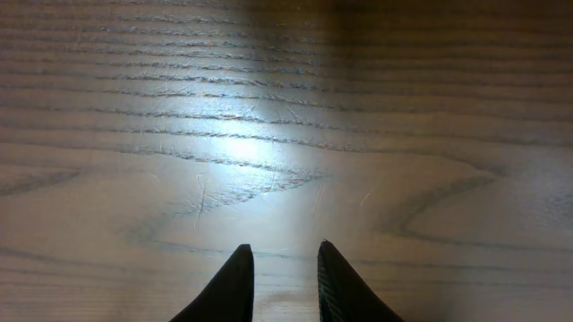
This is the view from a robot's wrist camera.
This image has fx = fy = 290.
the surface at x=77, y=73 range from camera ... 4in
depth to the surface at x=329, y=229 ... 6in
the surface at x=377, y=45 range from camera ... 4in
camera proximity the surface at x=342, y=74 vs the surface at x=462, y=292 ... The surface at x=342, y=74
the surface at x=148, y=280 depth estimate ... 7in
sensor-to-surface at x=442, y=12 distance ... 4in
